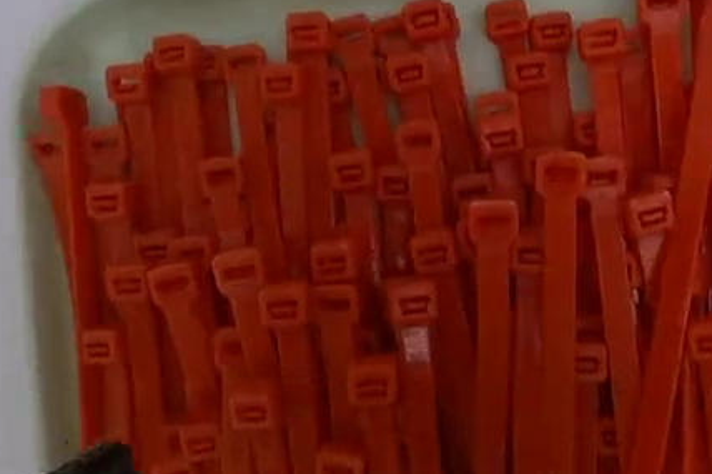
Euclidean distance to the tray at pixel (93, 17) from fingertips: 0.127m
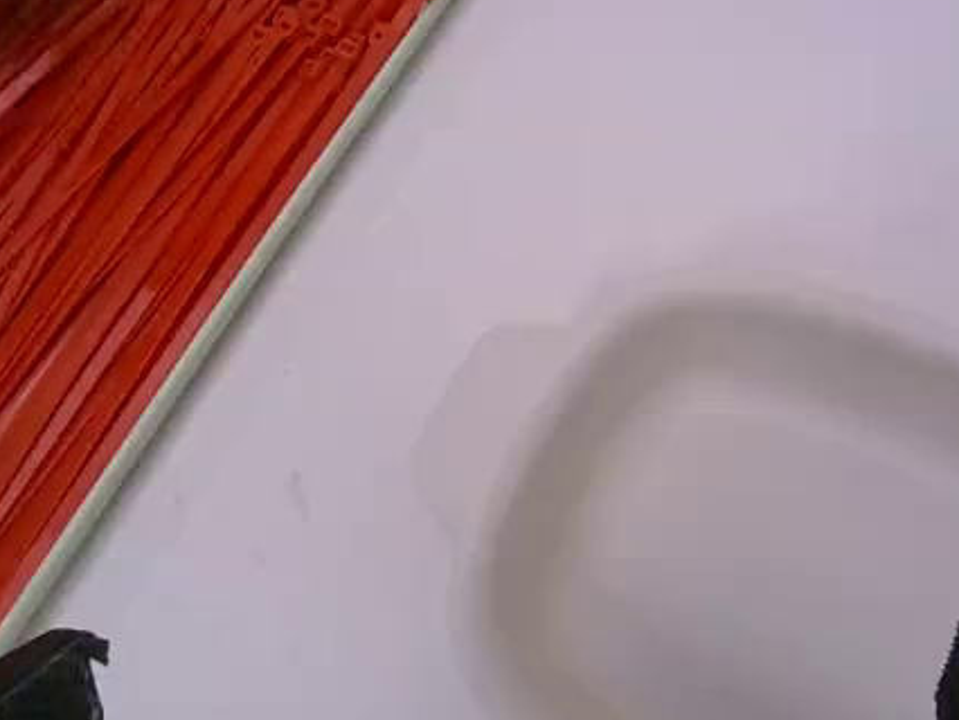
Euclidean distance to the dish at pixel (854, 543) from fingertips: 0.180m
